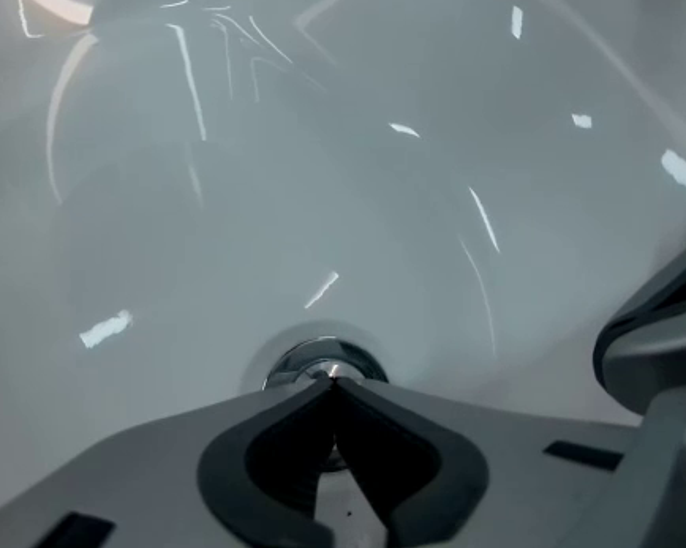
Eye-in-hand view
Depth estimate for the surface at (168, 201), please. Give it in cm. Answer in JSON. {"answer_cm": 11.0}
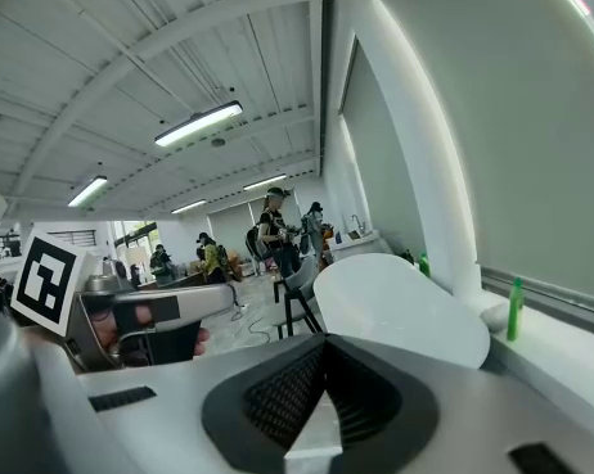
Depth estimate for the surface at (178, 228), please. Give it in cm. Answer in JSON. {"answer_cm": 444.0}
